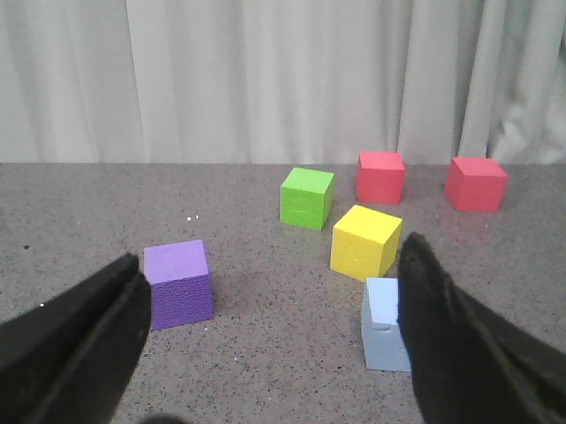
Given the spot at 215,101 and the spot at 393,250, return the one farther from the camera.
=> The spot at 215,101
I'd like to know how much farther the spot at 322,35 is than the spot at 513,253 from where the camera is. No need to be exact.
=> 12 cm
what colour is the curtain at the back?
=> white or light grey
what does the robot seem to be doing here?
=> it looks like it's getting ready to pick up or sort some coloured blocks on a table.
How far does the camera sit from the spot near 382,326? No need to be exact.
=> 37 cm
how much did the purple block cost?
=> i can't tell its price from a photo.
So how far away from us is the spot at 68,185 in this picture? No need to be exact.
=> 70 cm
